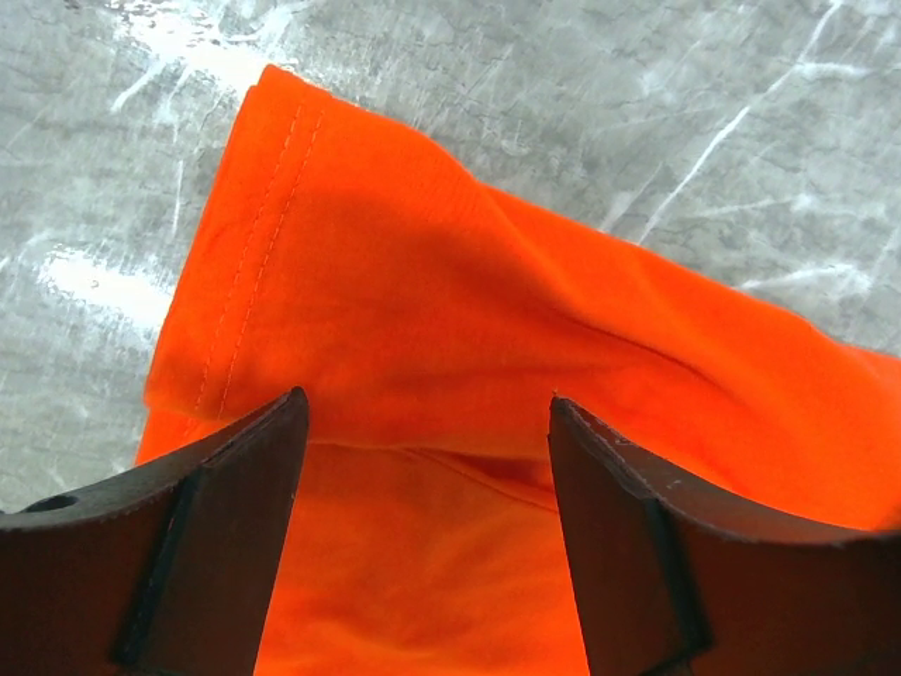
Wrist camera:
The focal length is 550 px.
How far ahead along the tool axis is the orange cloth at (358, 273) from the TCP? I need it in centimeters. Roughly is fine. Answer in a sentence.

In the gripper's forward direction, the gap from the tips to the orange cloth at (358, 273) measures 3 cm.

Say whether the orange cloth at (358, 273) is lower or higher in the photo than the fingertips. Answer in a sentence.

The orange cloth at (358, 273) is higher in the photo.

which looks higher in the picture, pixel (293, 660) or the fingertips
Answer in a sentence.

In the picture, the fingertips appear higher than pixel (293, 660).

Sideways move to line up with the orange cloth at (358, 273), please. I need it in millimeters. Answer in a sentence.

Seen from the wrist camera, the orange cloth at (358, 273) is offset from the fingertips by 19 mm to the left.

